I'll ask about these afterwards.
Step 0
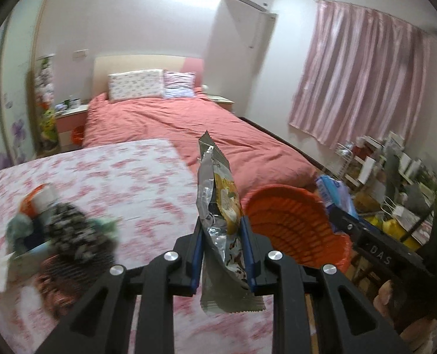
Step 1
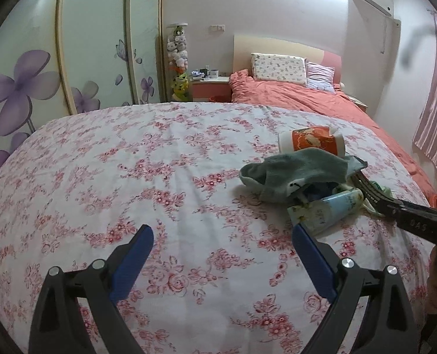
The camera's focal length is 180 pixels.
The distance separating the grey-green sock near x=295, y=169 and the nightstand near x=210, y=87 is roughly 195 cm.
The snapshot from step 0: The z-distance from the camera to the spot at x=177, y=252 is 8 cm.
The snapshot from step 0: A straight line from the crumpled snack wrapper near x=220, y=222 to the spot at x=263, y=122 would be 318 cm long.
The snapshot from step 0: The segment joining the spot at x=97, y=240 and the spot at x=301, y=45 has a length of 315 cm.
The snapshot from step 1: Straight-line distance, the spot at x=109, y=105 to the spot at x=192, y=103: 102 cm.
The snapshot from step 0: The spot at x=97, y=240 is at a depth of 19 cm.
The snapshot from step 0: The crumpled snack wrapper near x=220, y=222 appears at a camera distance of 10 cm.
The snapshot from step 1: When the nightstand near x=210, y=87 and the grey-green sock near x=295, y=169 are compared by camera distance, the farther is the nightstand.
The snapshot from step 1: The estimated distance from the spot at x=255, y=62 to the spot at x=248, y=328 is 217 cm.
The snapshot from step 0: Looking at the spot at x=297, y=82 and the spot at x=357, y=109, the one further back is the spot at x=297, y=82.
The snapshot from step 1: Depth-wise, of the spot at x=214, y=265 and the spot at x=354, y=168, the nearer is the spot at x=214, y=265.
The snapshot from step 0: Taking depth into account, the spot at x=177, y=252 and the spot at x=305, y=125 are 274 cm apart.
